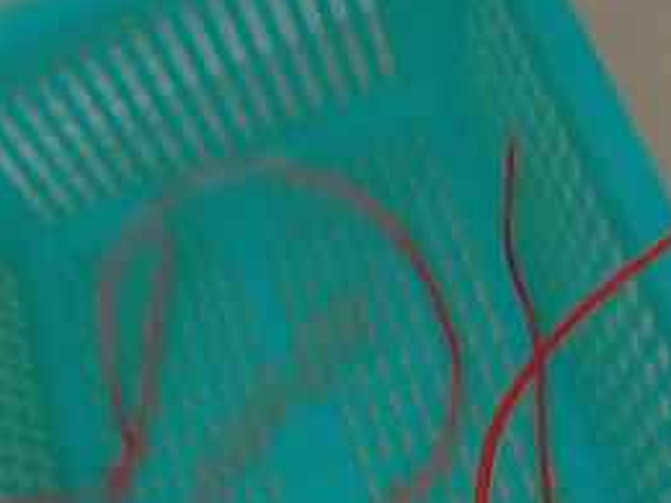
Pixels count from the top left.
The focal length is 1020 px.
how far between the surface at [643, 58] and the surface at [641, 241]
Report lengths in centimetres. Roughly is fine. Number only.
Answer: 17
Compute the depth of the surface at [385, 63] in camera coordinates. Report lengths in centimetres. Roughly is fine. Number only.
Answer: 43
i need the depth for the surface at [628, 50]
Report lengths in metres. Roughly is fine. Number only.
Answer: 0.44
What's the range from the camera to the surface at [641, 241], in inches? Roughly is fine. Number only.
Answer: 11
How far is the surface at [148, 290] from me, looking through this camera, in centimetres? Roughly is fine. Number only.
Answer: 43
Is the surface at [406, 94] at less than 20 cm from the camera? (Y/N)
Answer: N
